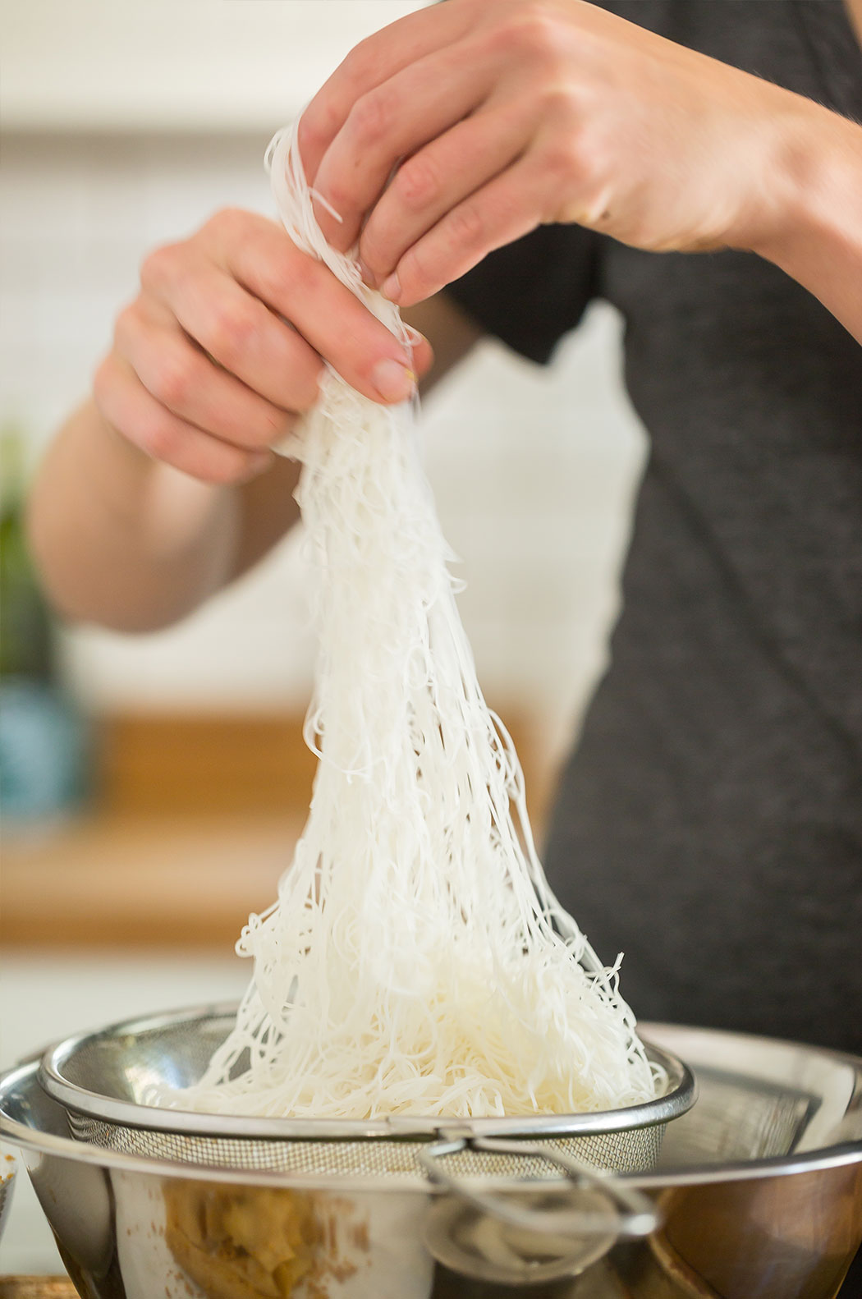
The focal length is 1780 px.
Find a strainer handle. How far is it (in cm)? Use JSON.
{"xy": [544, 1220], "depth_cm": 44.6}
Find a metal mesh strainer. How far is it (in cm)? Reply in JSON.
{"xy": [326, 1146], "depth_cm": 53.7}
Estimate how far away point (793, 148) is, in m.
0.606
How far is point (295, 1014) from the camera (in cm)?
66.7
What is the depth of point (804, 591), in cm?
78.9
